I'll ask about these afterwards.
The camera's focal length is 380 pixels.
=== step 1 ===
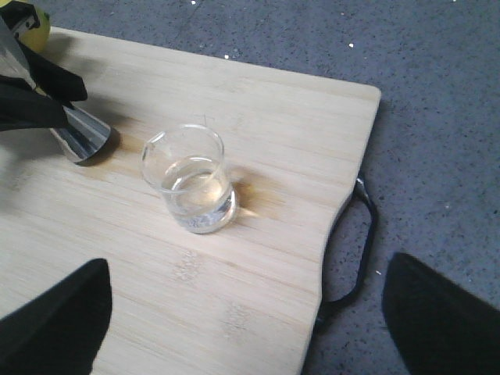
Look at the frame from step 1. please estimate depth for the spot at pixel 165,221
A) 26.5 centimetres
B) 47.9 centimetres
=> A
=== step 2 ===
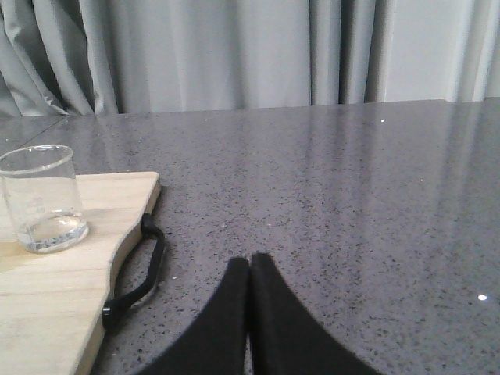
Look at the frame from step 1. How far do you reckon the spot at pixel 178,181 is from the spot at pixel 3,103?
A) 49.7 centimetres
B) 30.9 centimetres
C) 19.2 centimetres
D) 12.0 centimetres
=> D
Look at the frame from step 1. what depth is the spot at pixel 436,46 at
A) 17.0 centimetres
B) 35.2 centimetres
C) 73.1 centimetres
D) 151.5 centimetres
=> B
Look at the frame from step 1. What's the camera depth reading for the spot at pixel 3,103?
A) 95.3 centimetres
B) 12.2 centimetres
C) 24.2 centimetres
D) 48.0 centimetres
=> C
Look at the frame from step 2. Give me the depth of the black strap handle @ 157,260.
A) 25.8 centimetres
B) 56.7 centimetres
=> A
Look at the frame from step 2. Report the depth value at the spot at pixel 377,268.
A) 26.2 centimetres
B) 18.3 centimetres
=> A
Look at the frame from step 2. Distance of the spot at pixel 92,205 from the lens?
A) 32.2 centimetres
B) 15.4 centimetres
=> A
